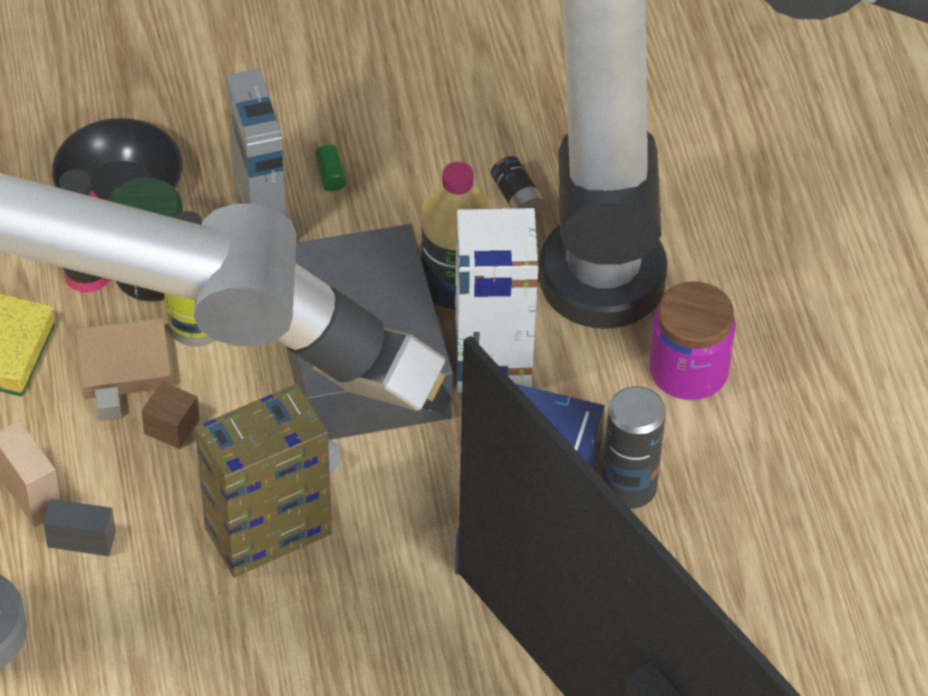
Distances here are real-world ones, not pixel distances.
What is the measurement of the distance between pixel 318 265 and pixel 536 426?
58.3cm

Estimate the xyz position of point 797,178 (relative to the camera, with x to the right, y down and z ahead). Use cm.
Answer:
(34.1, -17.4, 311.8)

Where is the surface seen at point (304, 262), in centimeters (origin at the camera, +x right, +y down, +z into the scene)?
(-15.5, -8.3, 294.8)

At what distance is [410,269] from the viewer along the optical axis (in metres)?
2.94

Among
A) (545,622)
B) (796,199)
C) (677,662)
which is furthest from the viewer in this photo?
(796,199)

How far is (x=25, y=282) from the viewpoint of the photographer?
3.02 metres

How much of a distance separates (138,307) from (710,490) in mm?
596

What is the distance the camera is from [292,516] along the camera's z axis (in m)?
2.79

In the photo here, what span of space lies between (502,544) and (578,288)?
44.5 cm

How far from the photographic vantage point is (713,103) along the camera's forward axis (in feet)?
10.42

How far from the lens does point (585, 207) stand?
2861 millimetres

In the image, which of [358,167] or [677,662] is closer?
[677,662]

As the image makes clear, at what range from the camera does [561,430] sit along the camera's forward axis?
284.7cm

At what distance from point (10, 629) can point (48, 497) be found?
0.476ft

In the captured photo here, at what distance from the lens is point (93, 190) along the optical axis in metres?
3.09

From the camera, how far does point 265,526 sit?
9.135 ft

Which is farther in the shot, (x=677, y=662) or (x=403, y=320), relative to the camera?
(x=403, y=320)
